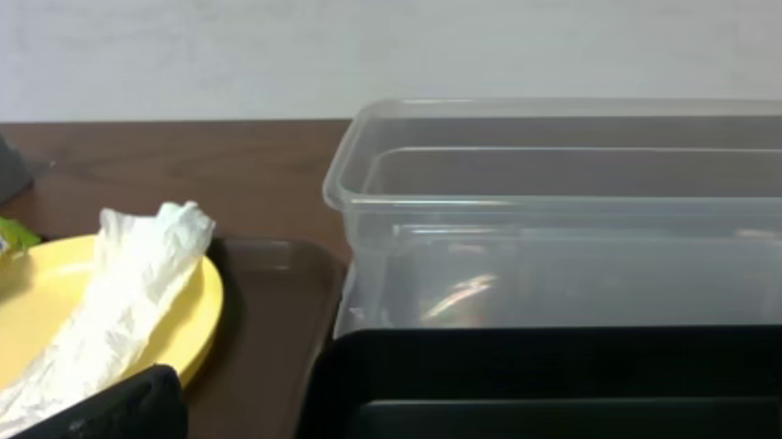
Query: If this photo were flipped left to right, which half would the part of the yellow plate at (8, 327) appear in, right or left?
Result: right
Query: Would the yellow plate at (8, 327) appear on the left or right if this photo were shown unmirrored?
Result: left
